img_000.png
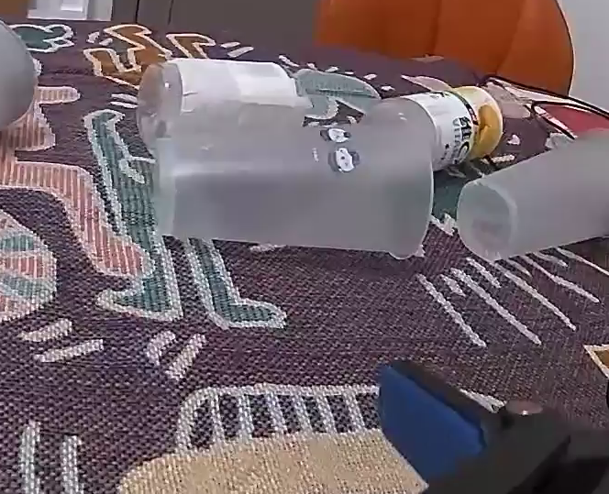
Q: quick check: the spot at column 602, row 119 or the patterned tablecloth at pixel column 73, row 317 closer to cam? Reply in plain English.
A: the patterned tablecloth at pixel column 73, row 317
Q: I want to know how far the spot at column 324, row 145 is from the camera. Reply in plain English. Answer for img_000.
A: It's 378 mm away.
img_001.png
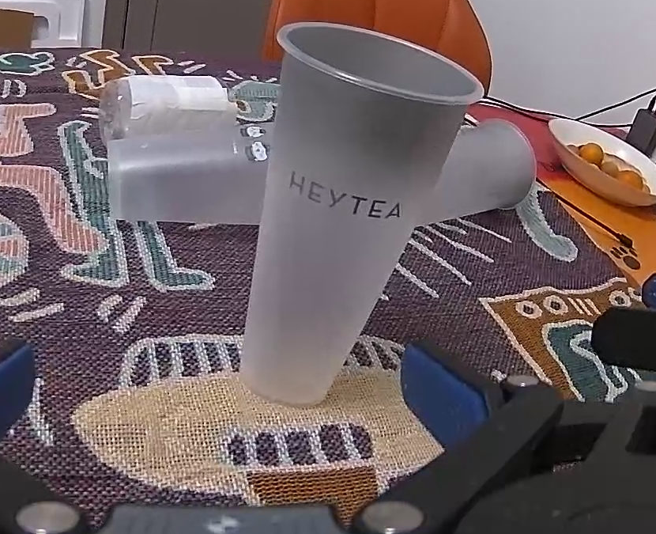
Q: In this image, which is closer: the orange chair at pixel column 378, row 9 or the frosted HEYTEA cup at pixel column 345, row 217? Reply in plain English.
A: I'd say the frosted HEYTEA cup.
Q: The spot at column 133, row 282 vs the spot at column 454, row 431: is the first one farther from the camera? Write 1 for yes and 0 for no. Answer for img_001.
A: 1
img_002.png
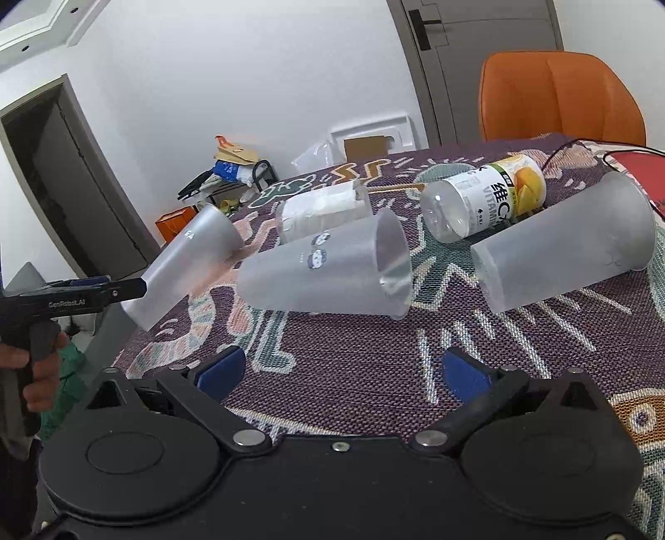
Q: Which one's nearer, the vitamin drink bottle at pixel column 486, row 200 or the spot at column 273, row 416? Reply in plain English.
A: That's the spot at column 273, row 416.
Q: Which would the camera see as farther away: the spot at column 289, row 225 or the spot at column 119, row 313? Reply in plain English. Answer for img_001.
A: The spot at column 119, row 313 is further away.
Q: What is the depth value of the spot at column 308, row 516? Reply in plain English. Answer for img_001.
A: Approximately 65 mm.
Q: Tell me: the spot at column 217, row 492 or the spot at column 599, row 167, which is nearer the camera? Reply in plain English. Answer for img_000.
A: The spot at column 217, row 492 is closest.
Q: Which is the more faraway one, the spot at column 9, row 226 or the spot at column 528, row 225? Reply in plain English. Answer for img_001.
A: The spot at column 528, row 225 sits farther back.
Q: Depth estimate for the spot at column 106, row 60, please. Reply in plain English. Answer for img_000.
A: About 567 mm from the camera.
